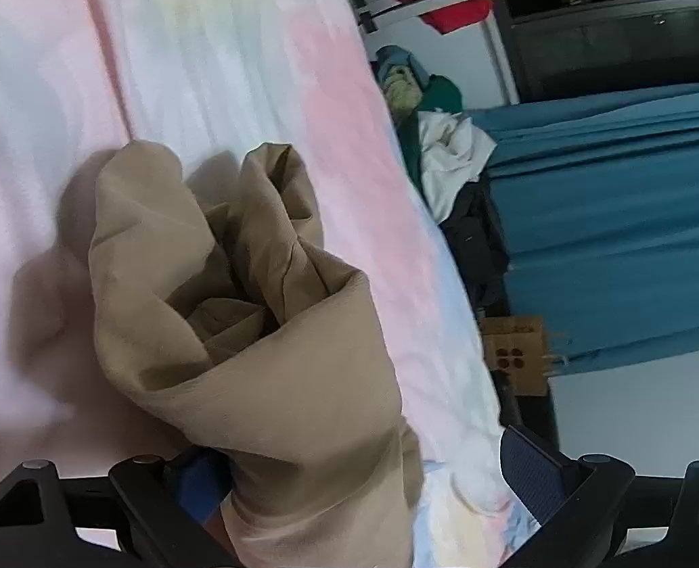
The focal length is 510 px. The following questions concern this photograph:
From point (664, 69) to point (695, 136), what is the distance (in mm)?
315

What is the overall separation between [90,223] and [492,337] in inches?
76.28

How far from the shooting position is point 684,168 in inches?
63.35

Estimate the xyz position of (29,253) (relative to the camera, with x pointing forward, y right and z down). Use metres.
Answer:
(0.149, -0.109, -0.012)

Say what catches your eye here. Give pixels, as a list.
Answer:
- tan garment [268, 329]

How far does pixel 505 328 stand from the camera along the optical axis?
199.9cm

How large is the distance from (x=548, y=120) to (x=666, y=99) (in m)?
0.452

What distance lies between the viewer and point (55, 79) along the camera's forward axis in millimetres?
164

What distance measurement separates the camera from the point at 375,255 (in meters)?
0.521

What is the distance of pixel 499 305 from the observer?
6.834 ft

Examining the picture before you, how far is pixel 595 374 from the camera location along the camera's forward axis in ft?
7.406

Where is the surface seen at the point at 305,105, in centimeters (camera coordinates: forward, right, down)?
(41.7, -3.8, -15.3)

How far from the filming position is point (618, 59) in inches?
64.58

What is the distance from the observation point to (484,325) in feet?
6.807

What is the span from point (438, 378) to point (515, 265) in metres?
1.467

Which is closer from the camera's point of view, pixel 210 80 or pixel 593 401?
pixel 210 80

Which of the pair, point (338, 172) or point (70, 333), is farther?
point (338, 172)

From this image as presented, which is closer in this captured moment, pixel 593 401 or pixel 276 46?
pixel 276 46
